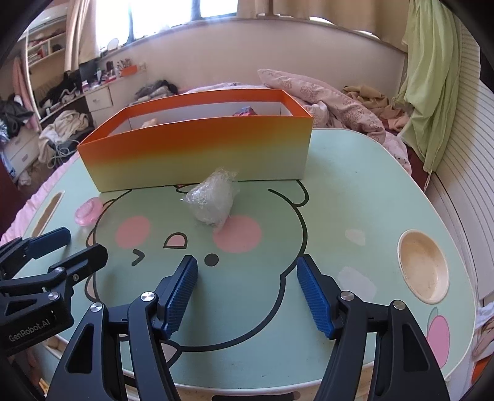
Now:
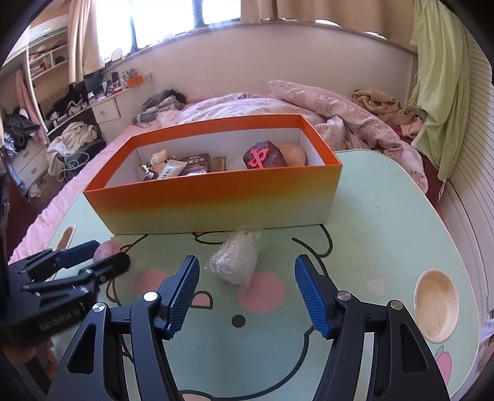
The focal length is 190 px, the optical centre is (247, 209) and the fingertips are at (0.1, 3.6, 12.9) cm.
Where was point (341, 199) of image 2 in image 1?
[318, 162]
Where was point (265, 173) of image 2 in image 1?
[242, 118]
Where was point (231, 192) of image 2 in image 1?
[211, 138]
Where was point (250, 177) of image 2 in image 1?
[229, 122]
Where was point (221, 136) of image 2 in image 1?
[207, 107]
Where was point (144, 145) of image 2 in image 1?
[136, 115]
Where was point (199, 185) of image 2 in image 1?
[184, 132]
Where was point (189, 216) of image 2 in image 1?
[173, 164]
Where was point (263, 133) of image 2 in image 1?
[247, 105]
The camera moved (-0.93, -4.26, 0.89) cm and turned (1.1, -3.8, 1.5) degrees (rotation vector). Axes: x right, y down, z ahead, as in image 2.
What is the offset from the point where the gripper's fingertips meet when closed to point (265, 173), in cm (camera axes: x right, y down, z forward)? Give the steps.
Same point in image 1: (242, 118)
Lens distortion: too large to triangulate
Depth by eye ~ 13.0 cm
Right of the camera = (x - centre x) * depth / focal length = (265 - 247) * 13.0 / 190 = 1.2 cm
Down from the camera = (y - centre y) * depth / focal length = (173 - 209) * 13.0 / 190 = -2.5 cm
From the fingertips = (right, down, depth) - fingertips = (1.2, -2.5, 13.0) - (0.1, 3.6, 12.9) = (1.1, -6.1, 0.1) cm
Would the fingertips close on that exact spot? no
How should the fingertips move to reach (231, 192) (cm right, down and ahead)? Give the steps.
Same point in image 1: (211, 138)
Lens distortion: too large to triangulate
Depth by eye ~ 14.2 cm
Right of the camera = (x - centre x) * depth / focal length = (231 - 247) * 14.2 / 190 = -1.2 cm
Down from the camera = (y - centre y) * depth / focal length = (192 - 209) * 14.2 / 190 = -1.3 cm
From the fingertips = (right, down, depth) - fingertips = (-1.2, -1.3, 14.2) - (0.1, 3.6, 12.9) = (-1.3, -4.9, 1.3) cm
Would the fingertips close on that exact spot? no
